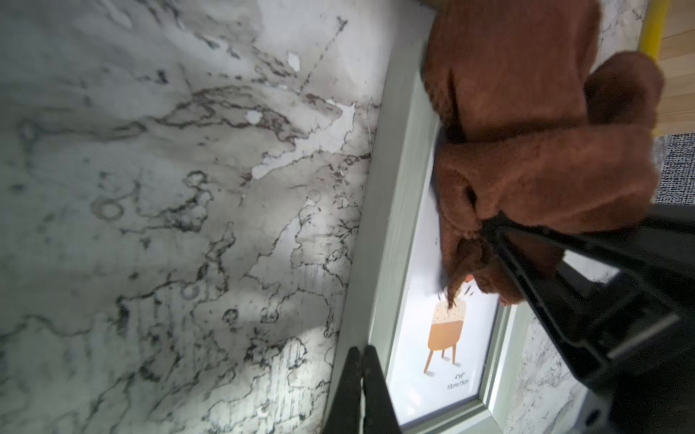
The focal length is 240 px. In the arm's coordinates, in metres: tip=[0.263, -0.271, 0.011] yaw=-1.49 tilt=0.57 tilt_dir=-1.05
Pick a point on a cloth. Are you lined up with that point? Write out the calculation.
Cloth: at (527, 150)
Where the gripper would land: (344, 344)
Gap right in the image ≈ 0.045 m
Gap up in the image ≈ 0.073 m
Image right, in the arm's axes = (cos(yaw), sin(yaw)) = (cos(-1.49), sin(-1.49)) = (0.081, -0.997)
Image up, in the arm's axes = (-sin(yaw), cos(yaw)) = (0.997, 0.081)
Move = gap right · image right + gap up · image up = 0.045 · (0.081, -0.997) + 0.073 · (0.997, 0.081) = (0.076, -0.039) m
Goal = tip + move = (0.263, -0.271) + (0.076, -0.039) = (0.339, -0.310) m
Length of the move = √(0.076² + (-0.039)²) = 0.085 m
Lined up (within 0.02 m)? 0.085 ≥ 0.02, so no
